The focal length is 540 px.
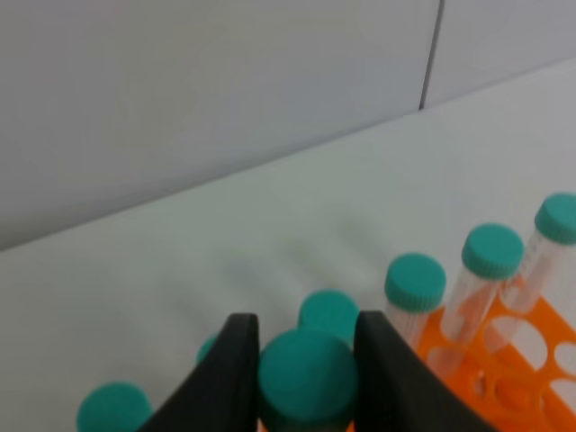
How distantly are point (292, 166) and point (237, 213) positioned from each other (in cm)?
5.9

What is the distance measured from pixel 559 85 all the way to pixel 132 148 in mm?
357

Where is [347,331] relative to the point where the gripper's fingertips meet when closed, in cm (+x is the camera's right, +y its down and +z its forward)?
(1.3, 0.4, 4.1)

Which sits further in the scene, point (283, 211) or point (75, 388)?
point (283, 211)

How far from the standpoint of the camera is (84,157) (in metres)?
0.319

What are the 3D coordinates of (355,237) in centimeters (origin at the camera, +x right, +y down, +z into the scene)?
(3.9, 1.1, 34.5)

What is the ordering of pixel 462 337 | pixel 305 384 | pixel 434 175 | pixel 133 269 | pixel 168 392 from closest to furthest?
1. pixel 305 384
2. pixel 462 337
3. pixel 168 392
4. pixel 133 269
5. pixel 434 175

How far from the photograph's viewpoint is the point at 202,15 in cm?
29.3

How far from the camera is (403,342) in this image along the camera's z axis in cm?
10.6

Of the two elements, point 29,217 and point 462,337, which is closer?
point 462,337

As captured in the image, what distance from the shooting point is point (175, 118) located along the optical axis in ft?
1.085

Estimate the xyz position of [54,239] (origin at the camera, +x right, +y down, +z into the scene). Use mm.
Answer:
(-146, 12, 337)

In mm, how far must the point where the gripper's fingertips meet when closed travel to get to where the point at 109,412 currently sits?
64

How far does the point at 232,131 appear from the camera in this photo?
0.361 m

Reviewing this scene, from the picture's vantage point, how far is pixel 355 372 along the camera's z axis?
105 millimetres

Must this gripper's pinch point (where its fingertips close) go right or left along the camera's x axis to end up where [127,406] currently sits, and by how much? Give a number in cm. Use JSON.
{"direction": "left", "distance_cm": 4.9}

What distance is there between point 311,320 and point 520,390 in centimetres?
12.2

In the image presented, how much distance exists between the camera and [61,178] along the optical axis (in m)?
0.322

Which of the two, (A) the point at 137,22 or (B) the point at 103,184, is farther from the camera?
(B) the point at 103,184

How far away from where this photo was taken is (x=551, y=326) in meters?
0.240

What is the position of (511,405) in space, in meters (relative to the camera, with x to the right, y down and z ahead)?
(0.093, 0.079, 0.233)

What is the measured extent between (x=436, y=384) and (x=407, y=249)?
0.253 metres

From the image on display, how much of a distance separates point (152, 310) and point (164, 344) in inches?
0.90

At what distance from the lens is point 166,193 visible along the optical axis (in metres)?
0.370

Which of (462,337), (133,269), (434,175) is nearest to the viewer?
(462,337)

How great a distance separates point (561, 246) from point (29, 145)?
0.265 metres

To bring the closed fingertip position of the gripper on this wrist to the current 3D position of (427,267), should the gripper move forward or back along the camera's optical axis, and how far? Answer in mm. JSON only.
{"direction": "forward", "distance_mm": 62}
